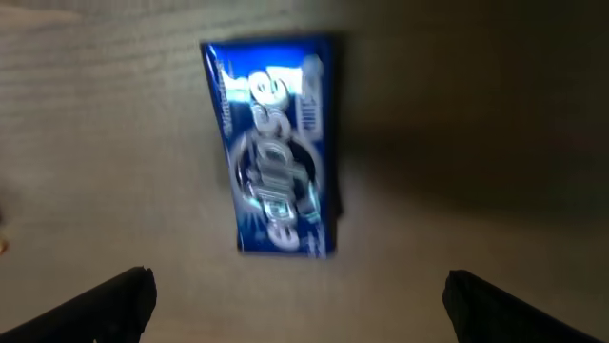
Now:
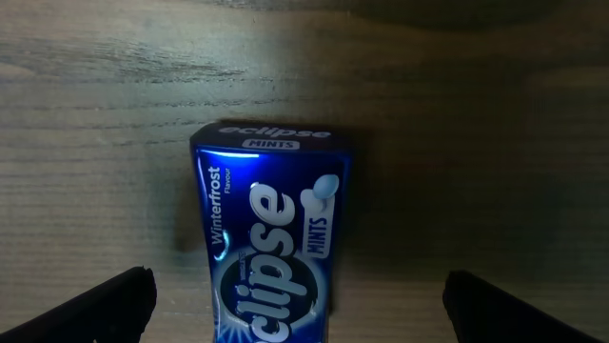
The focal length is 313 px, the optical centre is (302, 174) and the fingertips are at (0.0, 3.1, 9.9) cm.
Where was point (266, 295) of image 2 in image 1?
[273, 178]
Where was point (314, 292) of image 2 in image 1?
[313, 171]
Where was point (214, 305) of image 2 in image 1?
[232, 190]
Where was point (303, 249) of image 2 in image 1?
[299, 128]
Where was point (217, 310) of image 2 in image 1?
[235, 196]
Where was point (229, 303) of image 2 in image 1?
[244, 188]
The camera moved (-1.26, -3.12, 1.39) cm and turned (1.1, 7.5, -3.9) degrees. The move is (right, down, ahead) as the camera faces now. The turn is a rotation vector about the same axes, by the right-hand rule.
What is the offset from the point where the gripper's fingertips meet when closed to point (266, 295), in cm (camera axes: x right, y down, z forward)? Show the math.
Match in image 1: (273, 178)
Lens distortion: small
Corrected for the turn = (273, 178) rotated by (-1.1, -7.5, 3.9) degrees = (231, 181)
Parallax in y = 181 - 295 = -114 px
Pixels from centre = 181 - 174 = 7 px
Depth = (focal length * move down - pixels from centre * move ahead) / parallax = (313 * (-3.12) - 7 * 1.39) / (-114) = (-976.56 - 9.73) / (-114) = -986.29 / (-114) = 8.7 cm
Right of the camera = (x - centre x) * depth / focal length = (266 - 302) * 8.7 / 313 = -1.0 cm
Down from the camera = (y - centre y) * depth / focal length = (295 - 174) * 8.7 / 313 = 3.4 cm
Offset = (right, down, depth) - fingertips = (-1.0, 3.4, 8.7) - (0.0, 3.1, 9.9) = (-1.0, 0.3, -1.2) cm
Between the fingers? yes
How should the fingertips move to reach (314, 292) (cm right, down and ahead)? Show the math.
Match in image 1: (313, 171)
Lens distortion: small
Corrected for the turn = (313, 171) rotated by (-1.1, -7.5, 3.9) degrees = (272, 176)
Parallax in y = 176 - 292 = -116 px
Pixels from centre = 176 - 174 = 2 px
Depth = (focal length * move down - pixels from centre * move ahead) / parallax = (313 * (-3.12) - 2 * 1.39) / (-116) = (-976.56 - 2.78) / (-116) = -979.34 / (-116) = 8.4 cm
Right of the camera = (x - centre x) * depth / focal length = (314 - 302) * 8.4 / 313 = 0.3 cm
Down from the camera = (y - centre y) * depth / focal length = (292 - 174) * 8.4 / 313 = 3.2 cm
Offset = (right, down, depth) - fingertips = (0.3, 3.2, 8.4) - (0.0, 3.1, 9.9) = (0.3, 0.1, -1.5) cm
Between the fingers? yes
